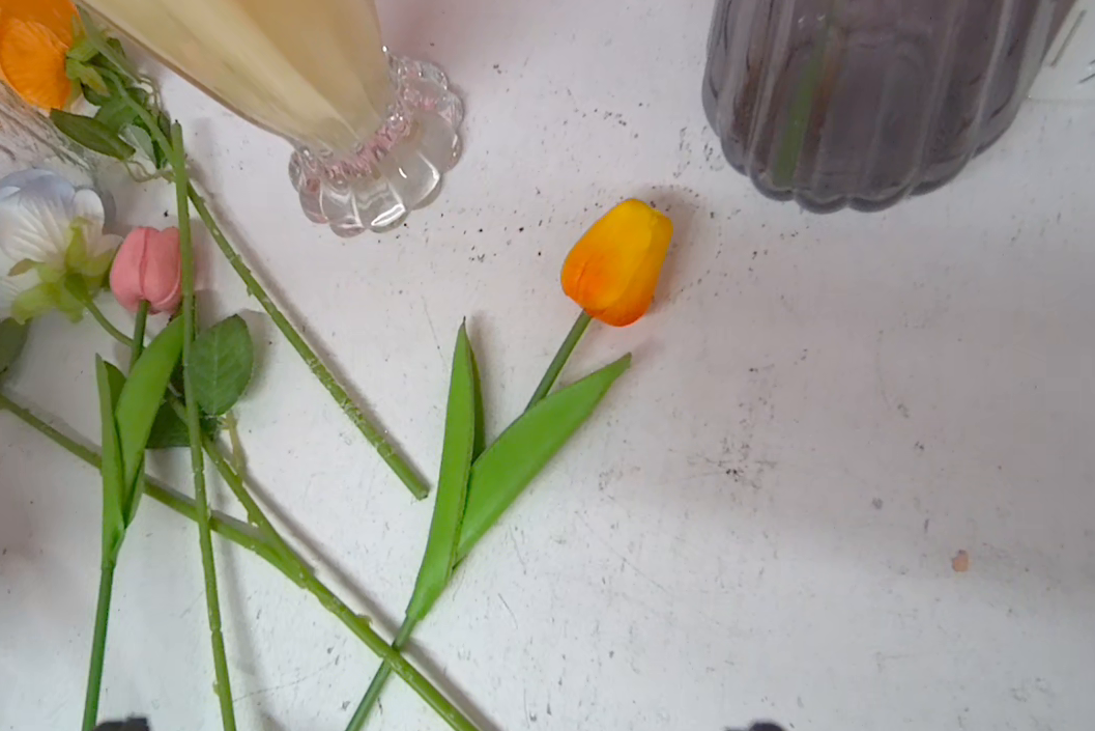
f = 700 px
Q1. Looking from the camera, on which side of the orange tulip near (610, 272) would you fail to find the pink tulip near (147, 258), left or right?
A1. right

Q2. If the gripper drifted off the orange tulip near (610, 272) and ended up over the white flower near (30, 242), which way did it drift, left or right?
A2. left

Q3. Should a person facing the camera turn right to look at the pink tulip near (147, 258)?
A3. yes

